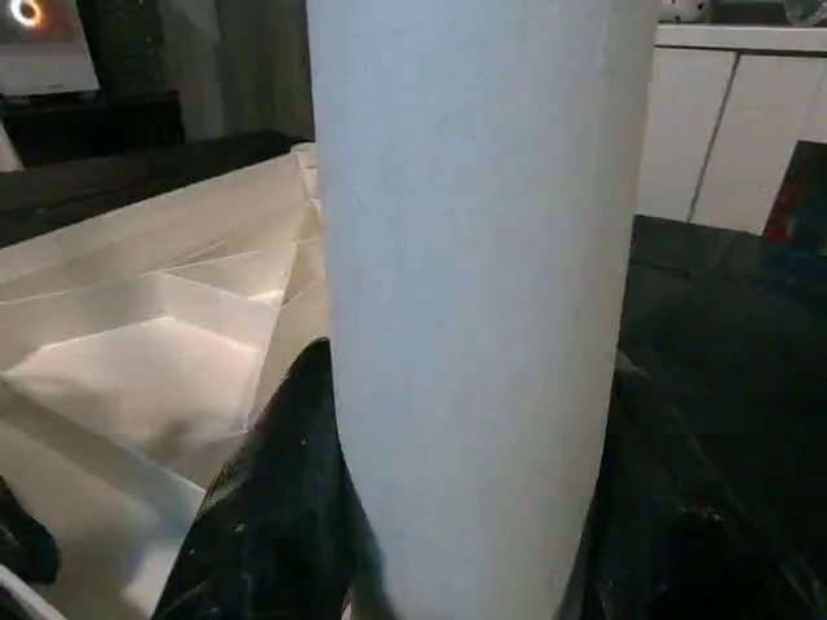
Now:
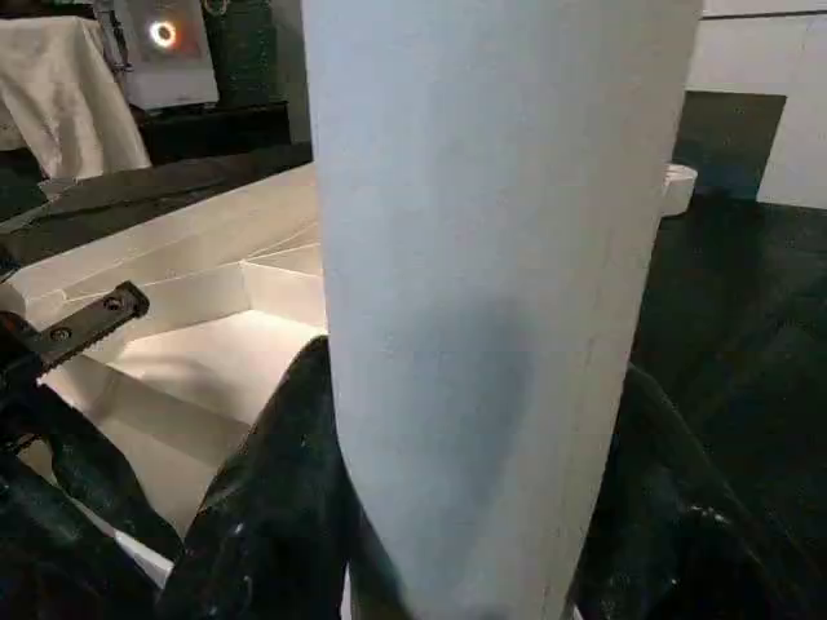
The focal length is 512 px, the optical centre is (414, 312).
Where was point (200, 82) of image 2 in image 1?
[75, 68]
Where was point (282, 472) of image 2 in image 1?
on the gripper
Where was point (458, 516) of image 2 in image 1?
out of view
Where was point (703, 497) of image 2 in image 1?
on the gripper
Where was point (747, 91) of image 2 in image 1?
hidden
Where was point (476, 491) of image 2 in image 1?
out of view
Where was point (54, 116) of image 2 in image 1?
out of view
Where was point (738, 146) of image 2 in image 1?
hidden
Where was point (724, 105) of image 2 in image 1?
hidden
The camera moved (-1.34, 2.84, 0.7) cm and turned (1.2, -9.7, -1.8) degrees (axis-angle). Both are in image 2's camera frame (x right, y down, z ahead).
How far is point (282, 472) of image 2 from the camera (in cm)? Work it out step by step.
In image 1: it moves with the camera, so can't triangulate
Estimated depth ≈ 6.0 cm
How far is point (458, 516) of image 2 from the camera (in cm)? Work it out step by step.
In image 1: out of view, so can't triangulate
Estimated depth ≈ 6.3 cm
